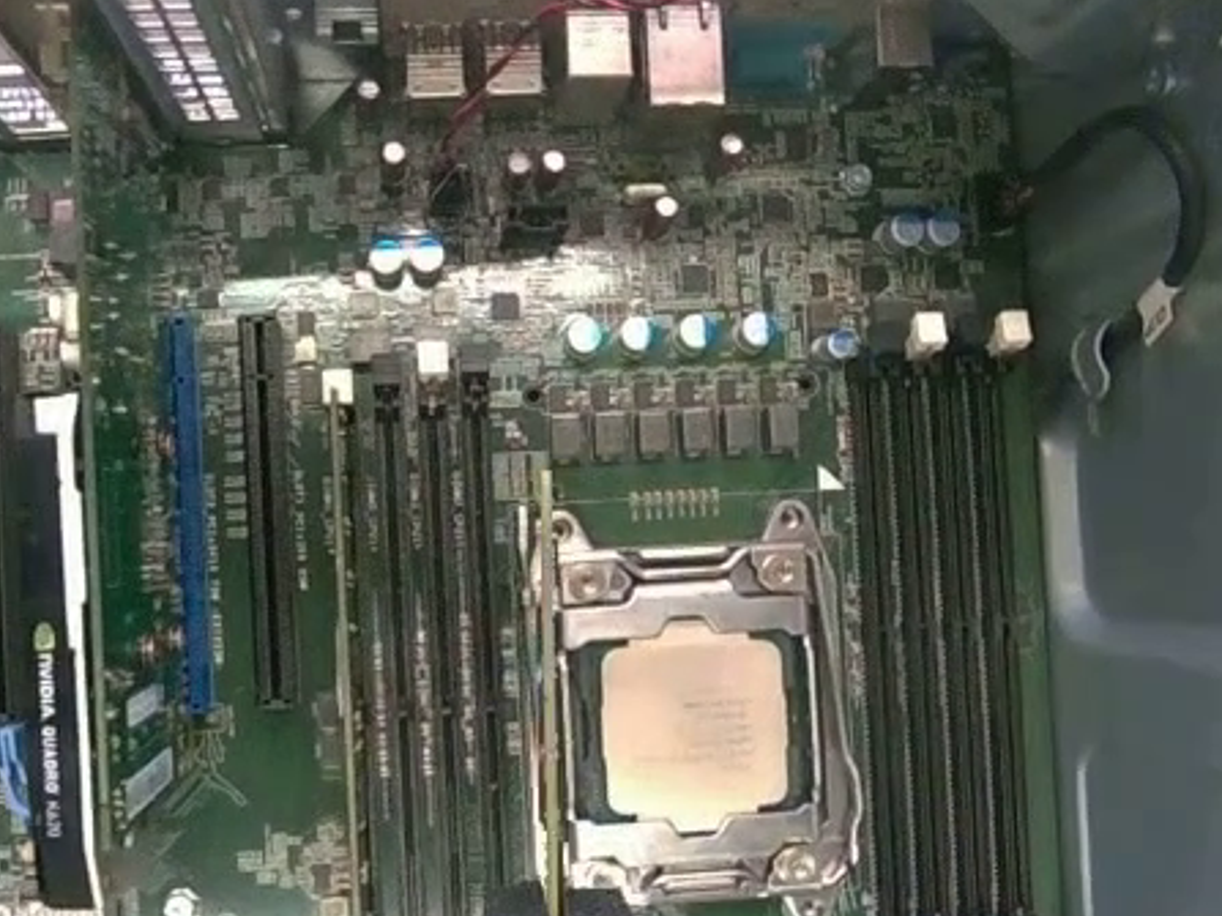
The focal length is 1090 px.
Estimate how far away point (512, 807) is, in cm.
25.4
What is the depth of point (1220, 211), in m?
0.205
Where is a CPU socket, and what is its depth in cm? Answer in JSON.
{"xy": [701, 668], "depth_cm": 25.3}
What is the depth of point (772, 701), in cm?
25.3
